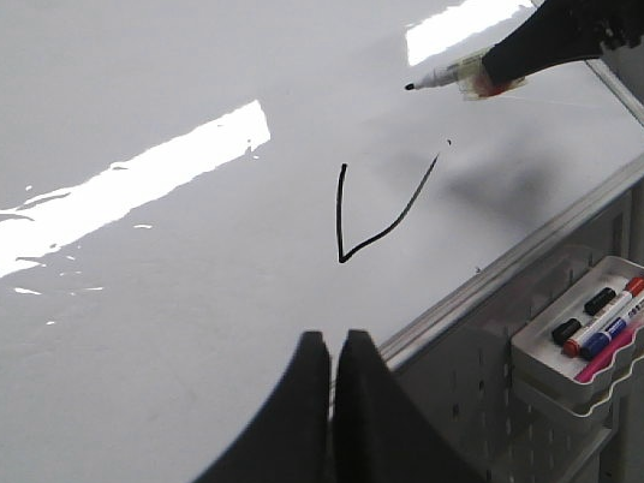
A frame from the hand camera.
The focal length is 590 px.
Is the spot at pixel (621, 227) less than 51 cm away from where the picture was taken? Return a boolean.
False
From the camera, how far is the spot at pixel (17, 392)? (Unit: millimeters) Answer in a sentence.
From the lens, the spot at pixel (17, 392) is about 336 mm away.
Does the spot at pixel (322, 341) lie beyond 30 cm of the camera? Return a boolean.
False
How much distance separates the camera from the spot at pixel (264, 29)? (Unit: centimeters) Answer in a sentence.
Seen from the camera, the spot at pixel (264, 29) lies at a depth of 48.6 cm.
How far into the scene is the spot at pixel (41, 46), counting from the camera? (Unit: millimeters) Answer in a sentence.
The range from the camera to the spot at pixel (41, 46) is 413 mm.
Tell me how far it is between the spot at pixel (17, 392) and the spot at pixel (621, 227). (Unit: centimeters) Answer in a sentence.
As the crow flies, the spot at pixel (17, 392) to the spot at pixel (621, 227) is 62.8 cm.
